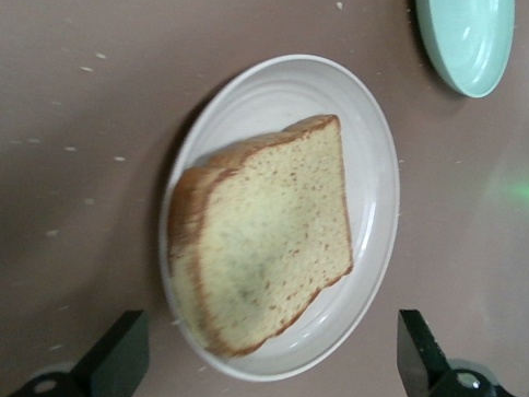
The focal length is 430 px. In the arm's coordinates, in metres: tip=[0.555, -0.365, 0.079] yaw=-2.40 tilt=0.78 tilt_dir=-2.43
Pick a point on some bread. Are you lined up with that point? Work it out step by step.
Bread: at (263, 231)
Spot straight below the gripper: (200, 281)
Gap right in the image ≈ 0.045 m
Gap up in the image ≈ 0.015 m
Image right, in the arm's axes = (cos(yaw), sin(yaw)) = (cos(-2.40), sin(-2.40)) = (-0.737, -0.675)
Image up, in the arm's axes = (-sin(yaw), cos(yaw)) = (0.675, -0.737)
Move = gap right · image right + gap up · image up = 0.045 · (-0.737, -0.675) + 0.015 · (0.675, -0.737) = (-0.023, -0.041) m
Target = tip + move = (0.555, -0.365) + (-0.023, -0.041) = (0.532, -0.406) m
Distance to move = √((-0.023)² + (-0.041)²) = 0.047 m
Lined up (within 0.02 m)? 0.047 ≥ 0.02, so no
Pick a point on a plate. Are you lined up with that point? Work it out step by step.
Plate: at (379, 165)
Spot straight below the gripper: (200, 281)
Gap right in the image ≈ 0.174 m
Gap up in the image ≈ 0.037 m
Image right, in the arm's axes = (cos(yaw), sin(yaw)) = (cos(-2.40), sin(-2.40)) = (-0.737, -0.675)
Image up, in the arm's axes = (-sin(yaw), cos(yaw)) = (0.675, -0.737)
Move = gap right · image right + gap up · image up = 0.174 · (-0.737, -0.675) + 0.037 · (0.675, -0.737) = (-0.103, -0.145) m
Target = tip + move = (0.555, -0.365) + (-0.103, -0.145) = (0.452, -0.510) m
Distance to move = √((-0.103)² + (-0.145)²) = 0.178 m
Lined up (within 0.02 m)? 0.178 ≥ 0.02, so no
